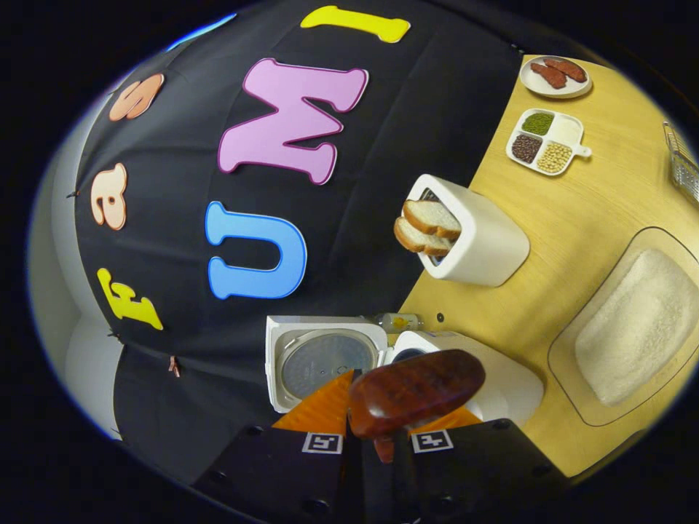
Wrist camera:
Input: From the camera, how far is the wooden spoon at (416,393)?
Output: 7.3cm.
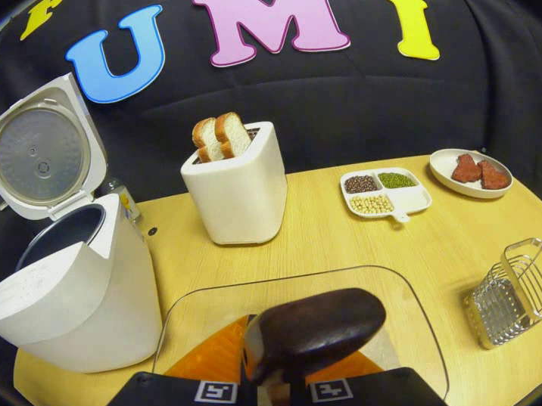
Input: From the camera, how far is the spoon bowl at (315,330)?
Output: 6.1cm.
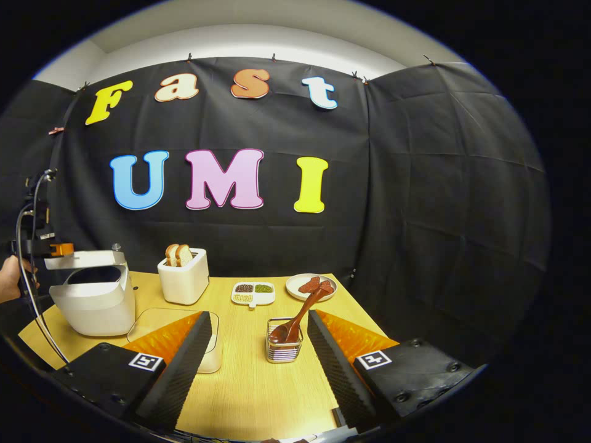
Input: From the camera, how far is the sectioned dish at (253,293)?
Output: 65.3cm.
